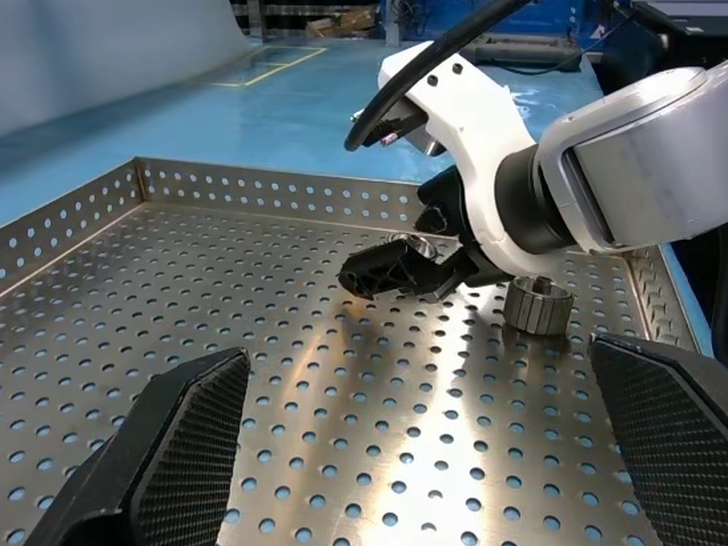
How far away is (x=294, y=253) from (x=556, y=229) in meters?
0.19

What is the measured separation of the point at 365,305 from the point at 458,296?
0.06 m

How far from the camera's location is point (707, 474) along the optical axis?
6.8 cm

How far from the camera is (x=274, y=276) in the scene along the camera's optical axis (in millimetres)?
338

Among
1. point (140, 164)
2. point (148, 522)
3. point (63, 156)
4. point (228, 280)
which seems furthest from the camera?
point (63, 156)

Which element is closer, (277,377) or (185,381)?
(185,381)

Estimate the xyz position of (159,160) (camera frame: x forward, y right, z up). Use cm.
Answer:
(41.5, -16.1, 8.9)

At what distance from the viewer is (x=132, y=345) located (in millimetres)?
280

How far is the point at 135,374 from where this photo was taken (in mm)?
265

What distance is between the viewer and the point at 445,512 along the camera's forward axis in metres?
0.20

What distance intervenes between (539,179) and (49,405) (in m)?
0.24

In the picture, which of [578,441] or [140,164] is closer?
[578,441]

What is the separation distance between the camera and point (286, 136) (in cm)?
61.1

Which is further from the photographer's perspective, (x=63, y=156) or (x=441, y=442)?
(x=63, y=156)

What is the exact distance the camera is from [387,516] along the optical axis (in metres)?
0.20

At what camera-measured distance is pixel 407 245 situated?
0.28 meters

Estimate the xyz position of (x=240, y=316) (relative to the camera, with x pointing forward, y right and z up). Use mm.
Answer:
(304, -71, -25)

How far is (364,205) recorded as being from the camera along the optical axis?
0.39 meters

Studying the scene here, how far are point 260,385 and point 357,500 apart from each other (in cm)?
7.9

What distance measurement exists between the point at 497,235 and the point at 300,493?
0.14m

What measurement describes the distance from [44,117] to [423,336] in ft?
2.05

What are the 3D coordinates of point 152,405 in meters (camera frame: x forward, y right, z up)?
(0.076, -0.031, -0.019)

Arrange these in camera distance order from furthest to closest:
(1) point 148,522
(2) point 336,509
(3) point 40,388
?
1. (3) point 40,388
2. (2) point 336,509
3. (1) point 148,522
